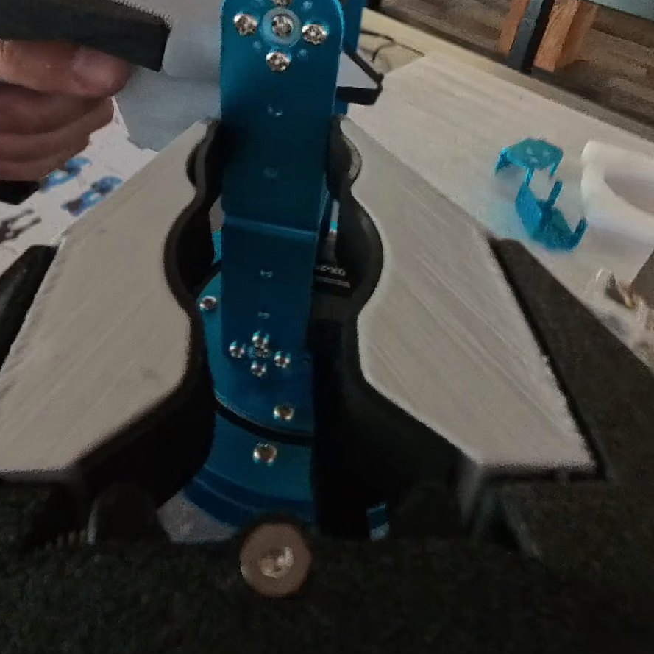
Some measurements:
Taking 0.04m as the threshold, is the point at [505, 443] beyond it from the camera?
yes
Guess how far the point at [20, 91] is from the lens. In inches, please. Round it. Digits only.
7
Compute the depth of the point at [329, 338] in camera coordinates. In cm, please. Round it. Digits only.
19
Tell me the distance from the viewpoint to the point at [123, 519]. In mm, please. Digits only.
62
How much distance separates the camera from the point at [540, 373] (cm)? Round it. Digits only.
8
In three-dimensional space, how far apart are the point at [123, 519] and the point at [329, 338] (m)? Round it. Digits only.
0.13
